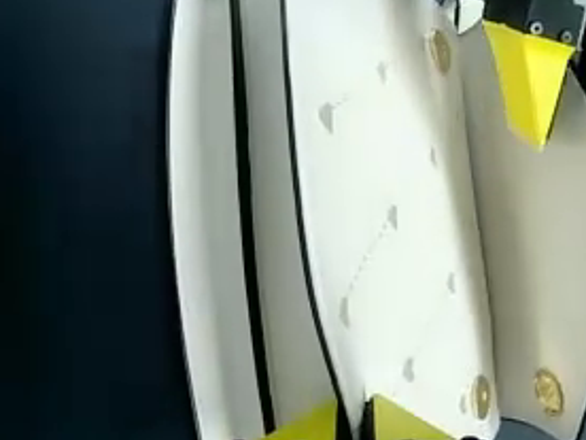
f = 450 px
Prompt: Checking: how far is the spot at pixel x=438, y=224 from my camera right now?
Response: 15.1 centimetres

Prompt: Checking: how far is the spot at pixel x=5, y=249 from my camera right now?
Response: 10.9 centimetres

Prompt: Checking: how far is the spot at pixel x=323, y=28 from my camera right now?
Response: 12.1 centimetres

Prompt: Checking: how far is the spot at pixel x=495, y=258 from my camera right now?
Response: 16.9 centimetres

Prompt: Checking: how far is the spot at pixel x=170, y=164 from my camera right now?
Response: 14.5 centimetres

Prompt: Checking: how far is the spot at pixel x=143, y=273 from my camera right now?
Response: 13.4 centimetres

